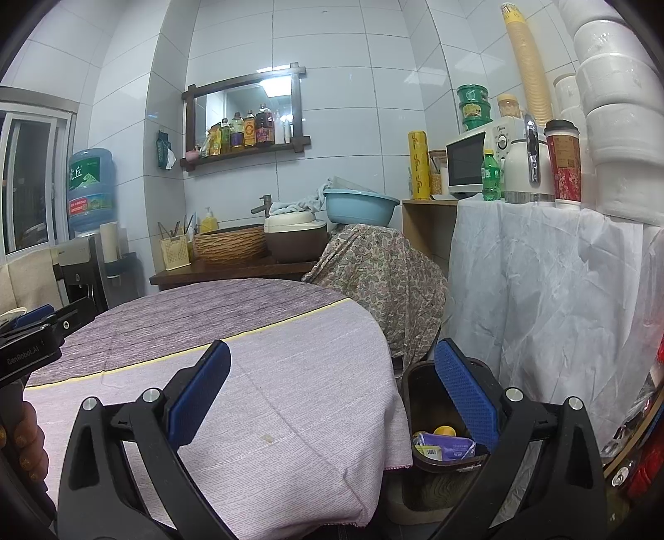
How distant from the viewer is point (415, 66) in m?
1.173

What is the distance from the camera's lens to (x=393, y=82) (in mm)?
1205

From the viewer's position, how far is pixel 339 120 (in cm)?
126.5

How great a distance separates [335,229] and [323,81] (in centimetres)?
90.5

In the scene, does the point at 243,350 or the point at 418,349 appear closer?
the point at 243,350

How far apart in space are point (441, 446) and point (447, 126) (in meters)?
1.315

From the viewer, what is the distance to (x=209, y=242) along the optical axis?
0.982 m

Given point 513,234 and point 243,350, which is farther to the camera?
point 513,234

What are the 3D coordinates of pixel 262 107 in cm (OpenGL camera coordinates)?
(-37.9, 87.1, -114.9)

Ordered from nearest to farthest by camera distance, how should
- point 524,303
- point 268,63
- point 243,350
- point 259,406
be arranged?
1. point 259,406
2. point 243,350
3. point 524,303
4. point 268,63

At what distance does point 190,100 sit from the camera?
1.132 meters

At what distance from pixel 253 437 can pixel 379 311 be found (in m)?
0.834

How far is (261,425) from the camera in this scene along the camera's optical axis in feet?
0.767

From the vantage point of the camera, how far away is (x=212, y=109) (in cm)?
120.3

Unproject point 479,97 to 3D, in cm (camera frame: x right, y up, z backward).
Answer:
(59.9, 70.0, -74.4)

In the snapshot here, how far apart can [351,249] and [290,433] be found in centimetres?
79.3

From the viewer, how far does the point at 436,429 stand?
58.8 centimetres
